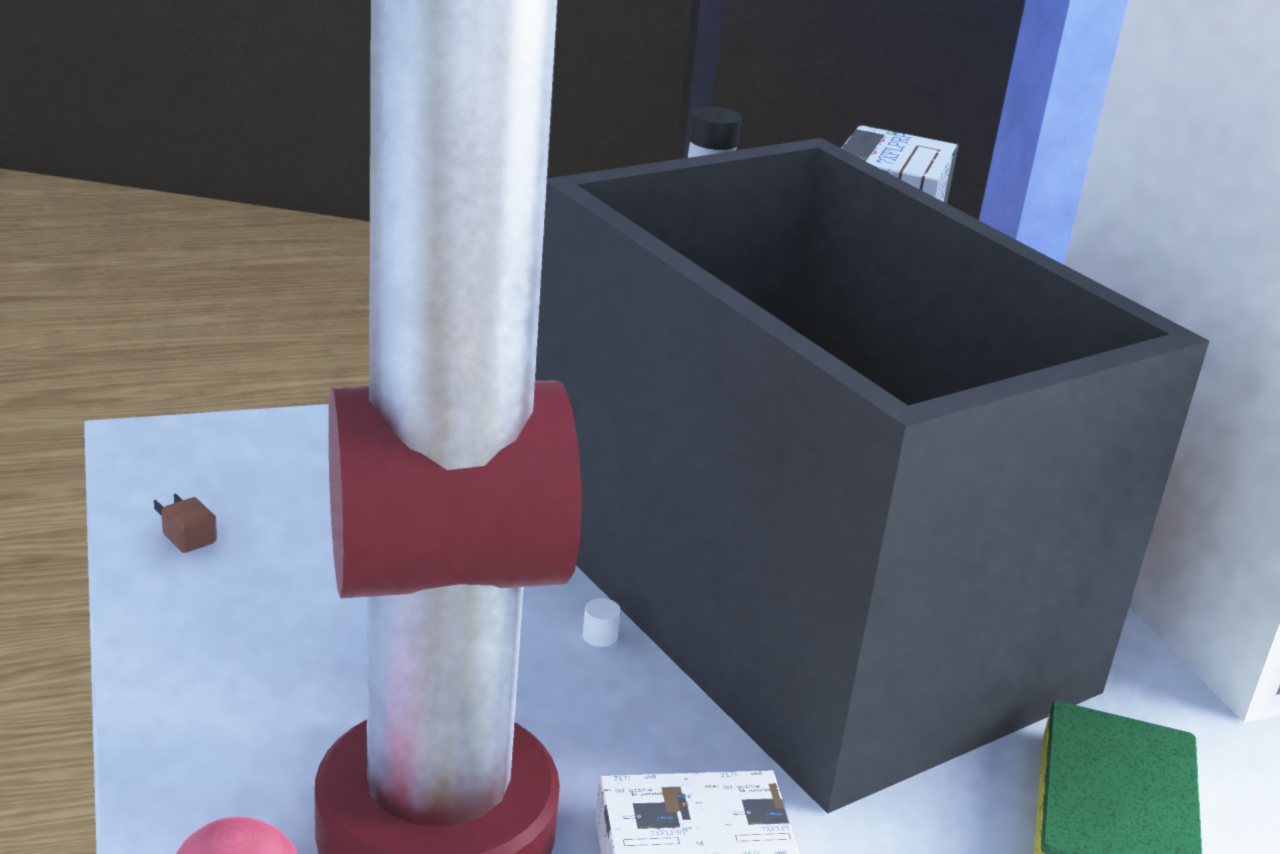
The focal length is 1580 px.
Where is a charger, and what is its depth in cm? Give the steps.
Pixel: (187, 523)
Endpoints: (179, 497), (197, 548)
Apparent size = √((197 − 179)² + (548 − 497)²) = 54 px
Real size ≈ 3.3 cm
Depth = focal length × real size ÷ apparent size = 1580 × 3.3 ÷ 54 = 96.6 cm
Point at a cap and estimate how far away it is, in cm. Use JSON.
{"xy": [601, 622], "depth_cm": 86.7}
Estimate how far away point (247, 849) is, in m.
0.648
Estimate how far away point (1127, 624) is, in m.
0.940
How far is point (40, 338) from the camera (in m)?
2.985
